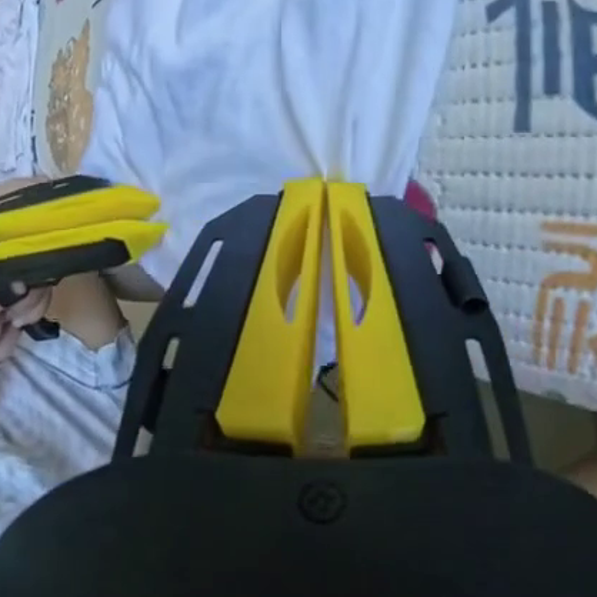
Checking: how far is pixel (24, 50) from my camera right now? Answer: Pixel (24, 50) has a depth from the camera of 0.477 metres.
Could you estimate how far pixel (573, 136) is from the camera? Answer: The distance from the camera to pixel (573, 136) comes out to 0.105 metres.
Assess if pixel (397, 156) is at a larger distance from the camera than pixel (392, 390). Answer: yes
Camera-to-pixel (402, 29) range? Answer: The range from the camera to pixel (402, 29) is 0.125 metres.
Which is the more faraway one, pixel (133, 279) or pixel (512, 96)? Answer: Between pixel (133, 279) and pixel (512, 96), the greater distance from the camera belongs to pixel (133, 279).
